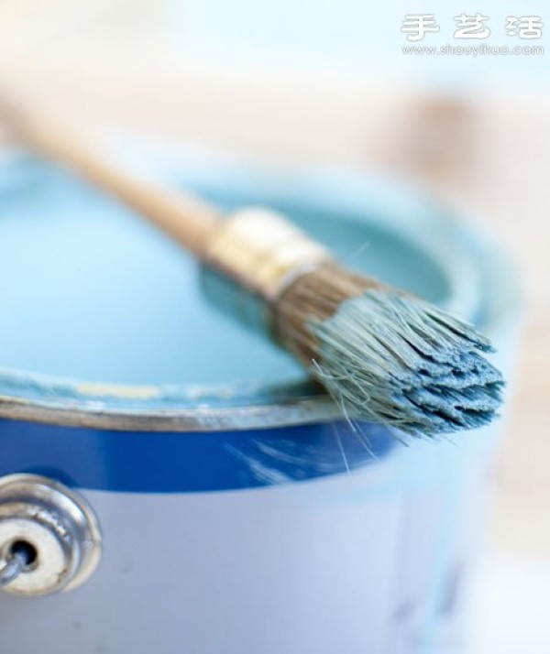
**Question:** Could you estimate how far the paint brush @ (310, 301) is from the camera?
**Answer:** approx. 389 mm

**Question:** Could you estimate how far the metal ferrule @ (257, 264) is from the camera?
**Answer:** approx. 413 mm

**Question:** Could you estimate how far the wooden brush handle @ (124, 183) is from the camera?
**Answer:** approx. 468 mm

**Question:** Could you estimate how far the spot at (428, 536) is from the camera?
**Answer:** approx. 401 mm

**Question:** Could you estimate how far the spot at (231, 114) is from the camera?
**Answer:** approx. 598 mm

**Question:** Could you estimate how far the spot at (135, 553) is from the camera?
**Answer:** approx. 376 mm

